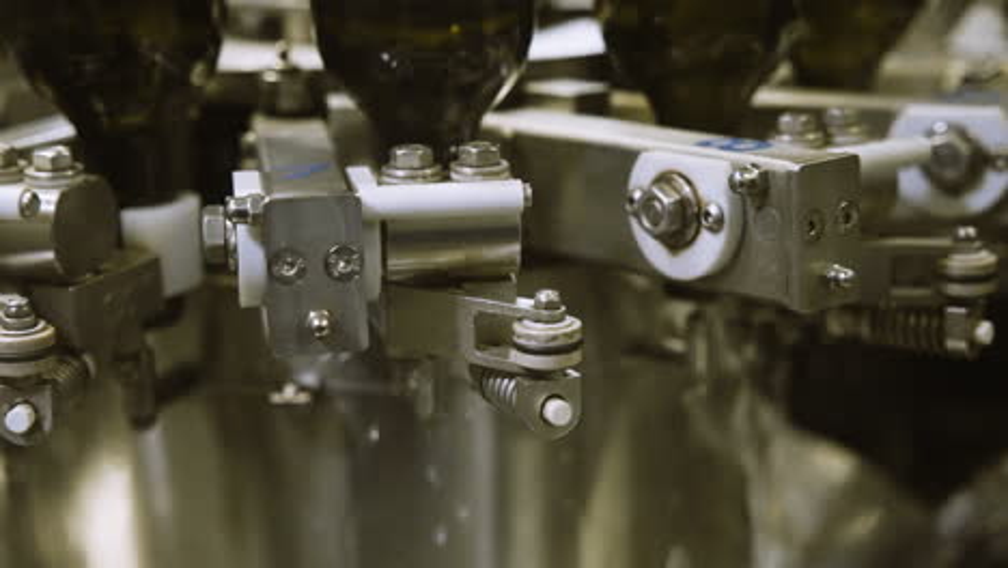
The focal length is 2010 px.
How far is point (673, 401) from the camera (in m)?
0.611
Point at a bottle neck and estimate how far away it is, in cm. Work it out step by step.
Position in the image: (143, 162)
Endpoints: (85, 155), (190, 166)
Apparent size = sqrt((190 - 85)**2 + (166 - 155)**2) = 106 px
Actual size ~ 3.0 cm
Depth = focal length * actual size / apparent size = 2010 * 3.0 / 106 = 56.9 cm
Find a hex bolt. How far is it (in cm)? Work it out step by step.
Position in the image: (668, 211)
Endpoints: (658, 177), (681, 246)
Apparent size = sqrt((681 - 658)**2 + (246 - 177)**2) = 73 px
Actual size ~ 1.9 cm
Depth = focal length * actual size / apparent size = 2010 * 1.9 / 73 = 52.3 cm
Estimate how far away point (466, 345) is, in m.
0.508
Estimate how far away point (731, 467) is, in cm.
63.4
